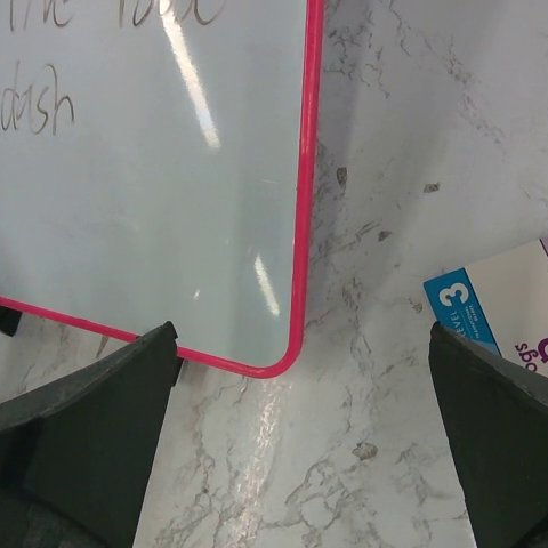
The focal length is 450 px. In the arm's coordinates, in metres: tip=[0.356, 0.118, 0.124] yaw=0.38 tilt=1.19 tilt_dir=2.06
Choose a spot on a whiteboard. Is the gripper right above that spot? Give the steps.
Whiteboard: at (115, 206)
Spot straight below the gripper: (358, 369)
Offset right in the picture: about -0.112 m
Offset up in the picture: about 0.081 m
Picture right, in the arm's axes = (cos(yaw), sin(yaw)) = (cos(0.38), sin(0.38)) = (0.929, 0.371)
Picture up, in the arm's axes = (-sin(yaw), cos(yaw)) = (-0.371, 0.929)
Move = offset right * picture right + offset up * picture up = -0.112 * (0.929, 0.371) + 0.081 * (-0.371, 0.929) = (-0.134, 0.034) m
Goal = tip + move = (0.356, 0.118) + (-0.134, 0.034) = (0.222, 0.152) m
Distance to move = sqrt((-0.134)^2 + 0.034^2) = 0.138 m
Lined up (within 0.02 m)? 0.138 >= 0.02, so no
